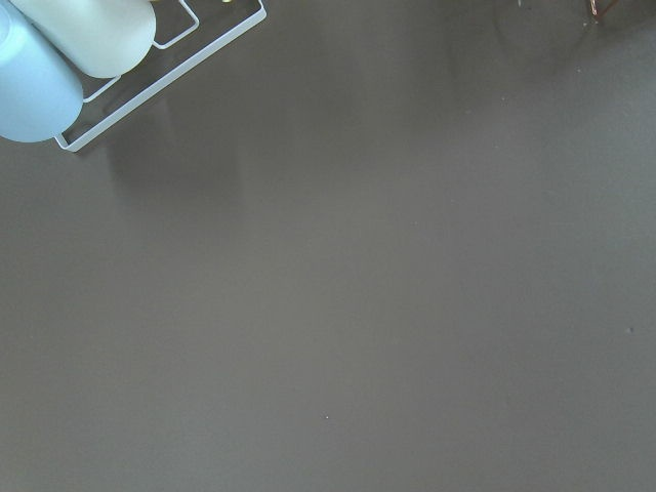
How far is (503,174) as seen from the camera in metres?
0.42

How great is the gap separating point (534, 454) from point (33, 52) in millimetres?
506

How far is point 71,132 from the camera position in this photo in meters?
0.45

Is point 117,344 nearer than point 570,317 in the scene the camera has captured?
No

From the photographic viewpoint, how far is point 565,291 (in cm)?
41.4

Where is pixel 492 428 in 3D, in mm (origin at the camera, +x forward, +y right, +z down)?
(418, 144, 158)

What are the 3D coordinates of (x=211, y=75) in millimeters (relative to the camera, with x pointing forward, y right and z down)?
(442, -108, -161)

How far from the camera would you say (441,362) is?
0.42m

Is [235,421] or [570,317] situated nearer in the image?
[570,317]

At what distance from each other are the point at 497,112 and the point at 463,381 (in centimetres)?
24.0

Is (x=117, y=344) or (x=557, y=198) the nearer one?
(x=557, y=198)

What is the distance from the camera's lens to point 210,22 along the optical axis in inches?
17.26

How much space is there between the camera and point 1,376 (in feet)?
1.51

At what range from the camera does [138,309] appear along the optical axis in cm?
44.8

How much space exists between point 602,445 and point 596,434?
1.1 centimetres

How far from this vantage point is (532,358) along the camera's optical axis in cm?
41.5

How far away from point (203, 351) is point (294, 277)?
0.11 metres

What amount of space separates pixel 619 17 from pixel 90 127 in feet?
1.59

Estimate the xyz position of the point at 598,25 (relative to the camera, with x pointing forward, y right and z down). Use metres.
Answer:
(0.413, 0.235, -0.195)

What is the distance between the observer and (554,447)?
414 mm

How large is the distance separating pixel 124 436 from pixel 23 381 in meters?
0.11
